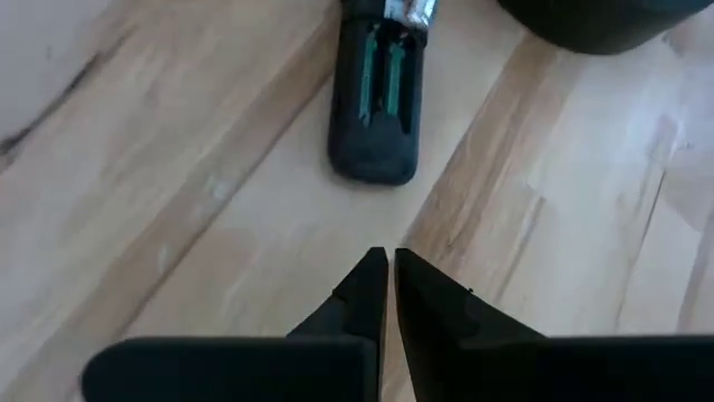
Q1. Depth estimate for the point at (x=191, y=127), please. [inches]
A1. It's roughly 5.9 in from the lens.

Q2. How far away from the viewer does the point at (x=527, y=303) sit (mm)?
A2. Approximately 178 mm.

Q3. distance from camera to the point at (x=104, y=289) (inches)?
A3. The camera is 5.2 in from the point at (x=104, y=289).

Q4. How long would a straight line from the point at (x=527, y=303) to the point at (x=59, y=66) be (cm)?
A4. Around 22.8 cm.

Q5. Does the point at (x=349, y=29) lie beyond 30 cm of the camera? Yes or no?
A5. no

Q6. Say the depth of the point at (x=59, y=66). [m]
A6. Approximately 0.140 m.

